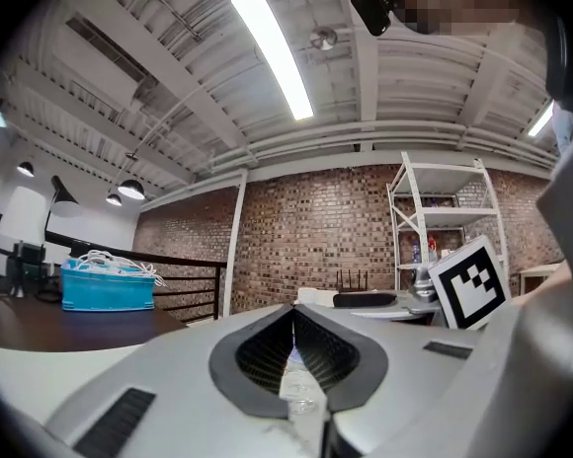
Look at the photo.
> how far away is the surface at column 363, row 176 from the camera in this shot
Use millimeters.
1788 millimeters
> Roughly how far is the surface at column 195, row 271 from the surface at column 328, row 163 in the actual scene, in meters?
2.701 meters
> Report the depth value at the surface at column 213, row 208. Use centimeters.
248.1 centimeters
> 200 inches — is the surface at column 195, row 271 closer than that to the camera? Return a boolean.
true
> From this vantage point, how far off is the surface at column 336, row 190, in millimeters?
1861 millimeters
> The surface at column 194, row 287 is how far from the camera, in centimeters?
209.0 centimeters
